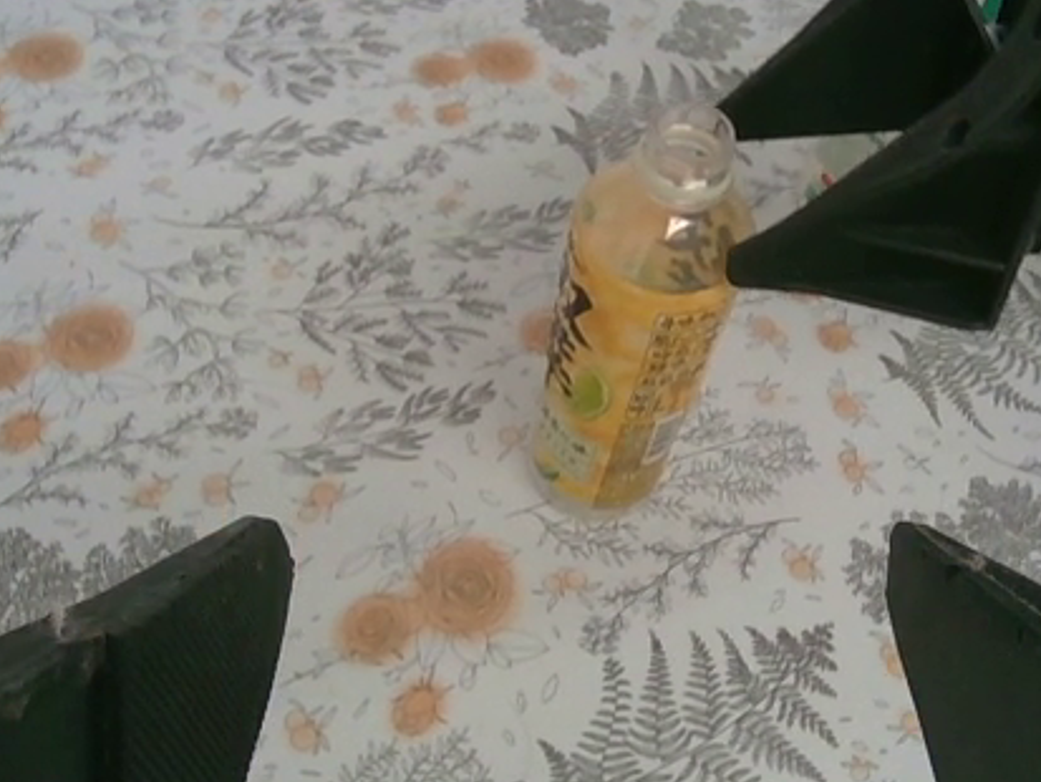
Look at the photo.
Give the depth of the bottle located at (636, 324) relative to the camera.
326 mm
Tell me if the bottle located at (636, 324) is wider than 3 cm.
yes
